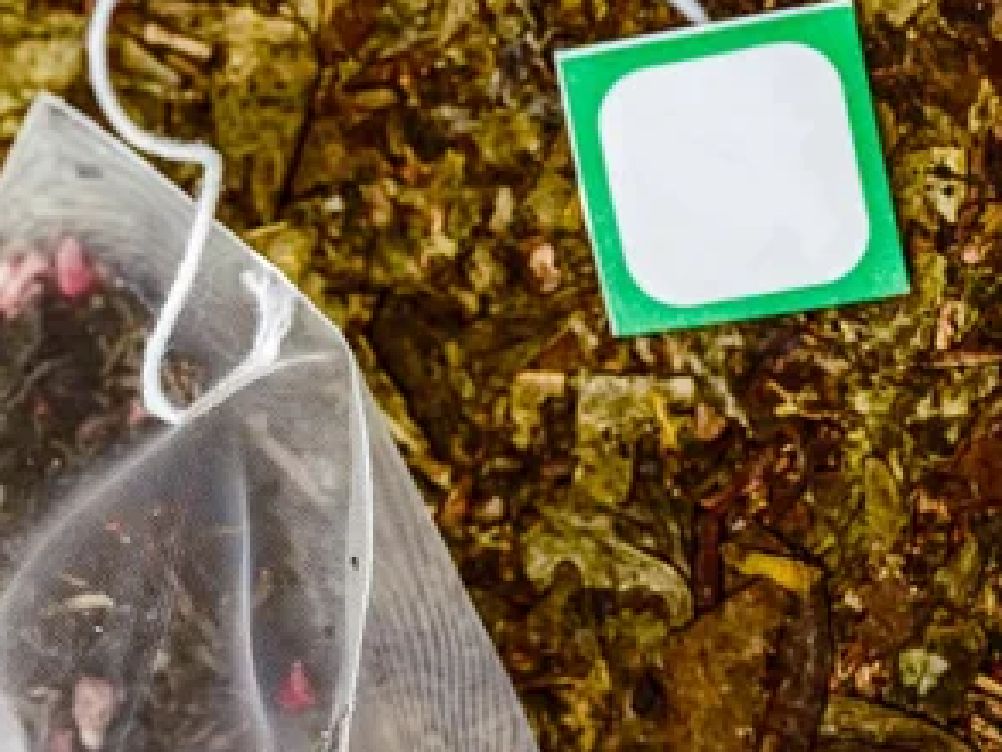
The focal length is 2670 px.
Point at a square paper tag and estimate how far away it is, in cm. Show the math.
Pixel: (733, 169)
Endpoints: (565, 104), (897, 234)
Span in the image = sqrt((897 - 565)^2 + (234 - 104)^2) = 357 px
Physical span ≈ 2.6 cm
Depth = focal length * physical span / span in the image = 2670 * 2.6 / 357 = 19.4 cm
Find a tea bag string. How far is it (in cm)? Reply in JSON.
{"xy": [213, 158], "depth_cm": 19.0}
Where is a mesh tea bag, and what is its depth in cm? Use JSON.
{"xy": [141, 586], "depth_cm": 18.1}
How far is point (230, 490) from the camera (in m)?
0.181
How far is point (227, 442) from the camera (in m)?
0.182
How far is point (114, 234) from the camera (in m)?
0.191
